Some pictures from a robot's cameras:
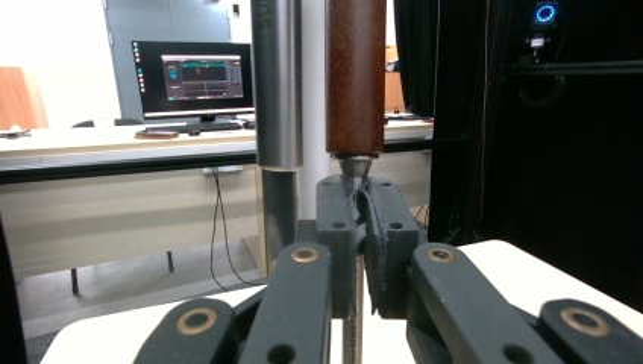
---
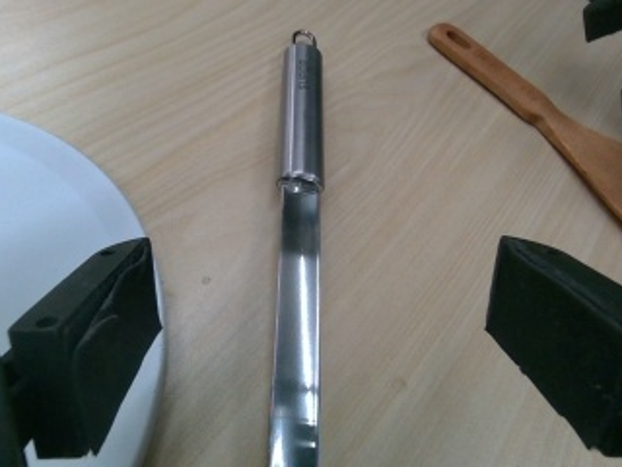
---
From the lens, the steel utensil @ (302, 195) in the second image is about 18 centimetres away.
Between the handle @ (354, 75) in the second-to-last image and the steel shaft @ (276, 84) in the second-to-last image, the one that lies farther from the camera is the steel shaft.
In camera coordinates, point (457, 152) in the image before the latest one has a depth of 140 centimetres.
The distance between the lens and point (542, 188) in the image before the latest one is 129 centimetres.
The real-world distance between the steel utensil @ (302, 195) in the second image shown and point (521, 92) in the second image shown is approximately 17 centimetres.
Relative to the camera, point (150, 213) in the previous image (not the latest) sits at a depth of 134 centimetres.
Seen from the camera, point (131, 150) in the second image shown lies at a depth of 18 centimetres.
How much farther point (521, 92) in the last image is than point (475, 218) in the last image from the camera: 5 centimetres.
